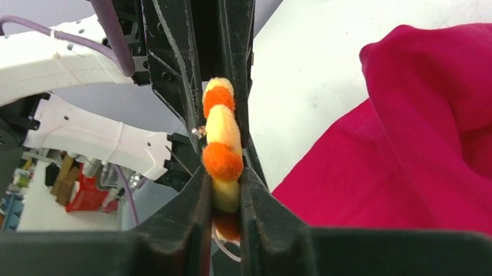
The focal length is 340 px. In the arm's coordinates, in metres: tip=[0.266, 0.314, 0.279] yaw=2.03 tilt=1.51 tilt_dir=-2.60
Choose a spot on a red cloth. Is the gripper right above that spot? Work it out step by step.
Red cloth: pixel (455, 127)
Where the gripper would land: (474, 258)
Offset right in the picture ≈ 0.040 m, after correcting for the viewing angle (in raw pixels, the point is left of the landing spot)
Offset up in the picture ≈ 0.090 m
Picture right, in the arm's axes = (cos(yaw), sin(yaw)) = (cos(2.03), sin(2.03)) = (-0.443, 0.896)
Picture up, in the arm's axes = (-sin(yaw), cos(yaw)) = (-0.896, -0.443)
Move = offset right × picture right + offset up × picture up = 0.040 × (-0.443, 0.896) + 0.090 × (-0.896, -0.443) = (-0.098, -0.004) m
Target = tip + move = (0.266, 0.314) + (-0.098, -0.004) = (0.168, 0.310) m
Distance to move = √((-0.098)² + (-0.004)²) = 0.098 m
Lined up (within 0.02 m)? 0.098 ≥ 0.02, so no
